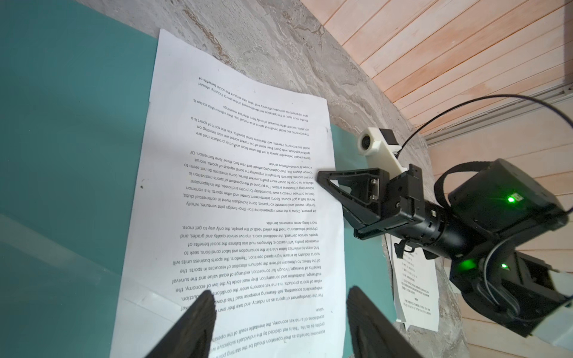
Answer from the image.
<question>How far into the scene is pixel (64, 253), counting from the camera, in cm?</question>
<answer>12.3 cm</answer>
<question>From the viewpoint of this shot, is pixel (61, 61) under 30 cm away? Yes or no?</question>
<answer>yes</answer>
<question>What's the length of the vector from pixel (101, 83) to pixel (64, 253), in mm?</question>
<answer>116 mm</answer>
